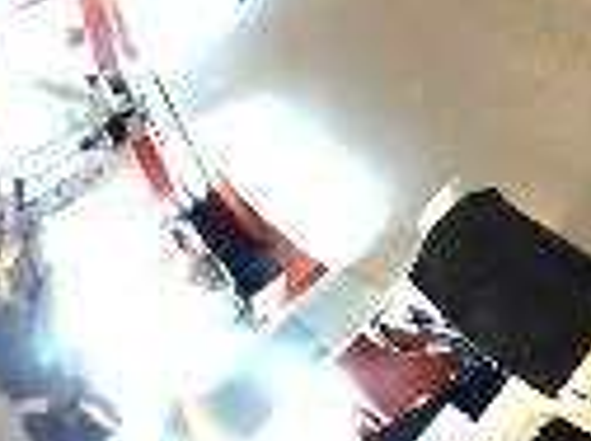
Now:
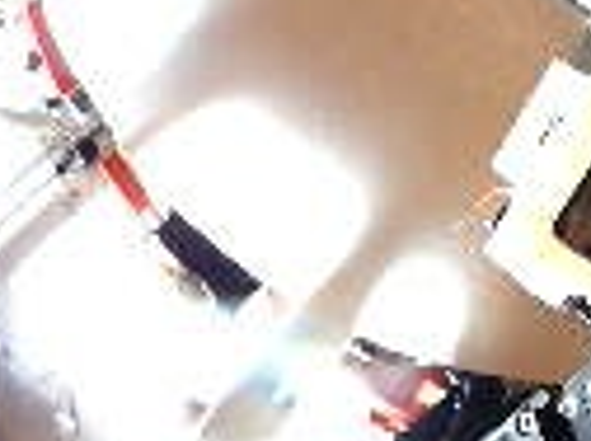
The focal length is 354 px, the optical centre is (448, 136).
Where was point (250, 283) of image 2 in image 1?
[268, 271]
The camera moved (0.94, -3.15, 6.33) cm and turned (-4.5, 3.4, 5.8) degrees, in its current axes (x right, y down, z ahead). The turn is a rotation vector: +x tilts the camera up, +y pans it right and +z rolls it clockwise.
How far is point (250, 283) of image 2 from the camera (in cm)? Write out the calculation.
Same point in image 1: (268, 271)
Lens distortion: too large to triangulate
Estimated depth ≈ 91.9 cm
